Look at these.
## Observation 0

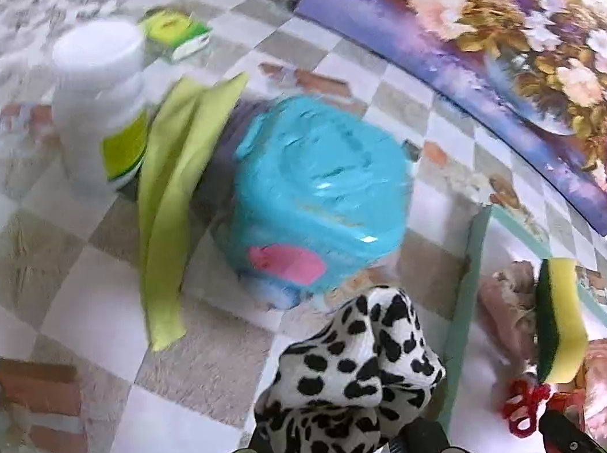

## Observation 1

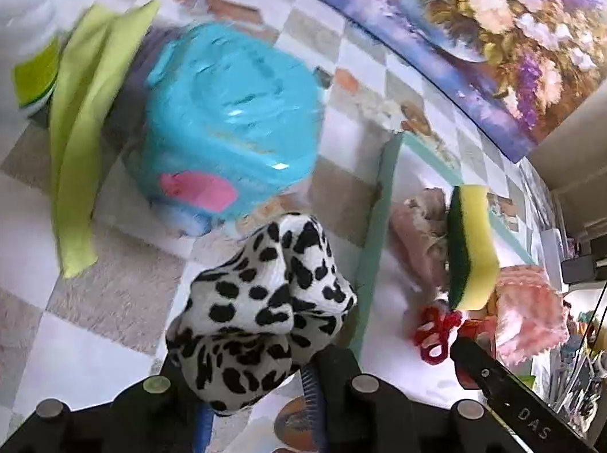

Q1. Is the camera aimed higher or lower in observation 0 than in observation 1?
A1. higher

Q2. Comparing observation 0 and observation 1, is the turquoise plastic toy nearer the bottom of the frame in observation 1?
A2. no

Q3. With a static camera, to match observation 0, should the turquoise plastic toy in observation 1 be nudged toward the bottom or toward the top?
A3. toward the bottom

